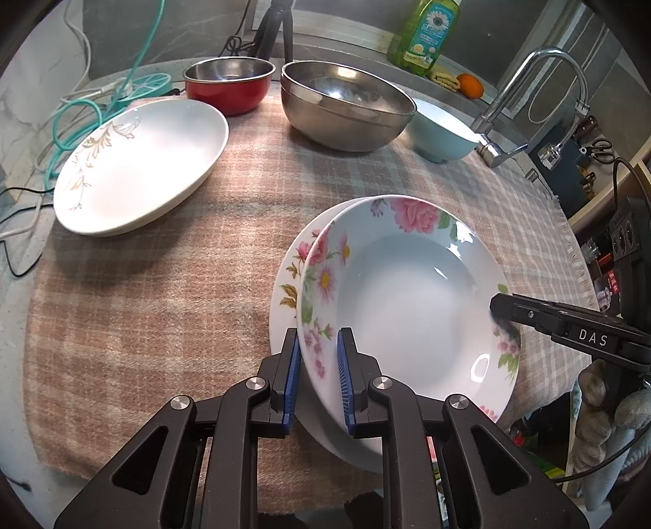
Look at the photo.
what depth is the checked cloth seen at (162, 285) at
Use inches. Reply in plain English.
From where the picture was taken, the checked cloth seen at (162, 285) is about 6 in away.
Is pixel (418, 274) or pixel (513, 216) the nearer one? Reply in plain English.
Of pixel (418, 274) and pixel (513, 216), the one in front from the camera's view is pixel (418, 274).
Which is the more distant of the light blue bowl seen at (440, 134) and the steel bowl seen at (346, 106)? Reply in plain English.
Comparing the steel bowl seen at (346, 106) and the light blue bowl seen at (440, 134), the more distant object is the light blue bowl.
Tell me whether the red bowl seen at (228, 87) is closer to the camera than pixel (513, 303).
No
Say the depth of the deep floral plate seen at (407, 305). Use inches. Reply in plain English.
From the lens, the deep floral plate seen at (407, 305) is about 7 in away.
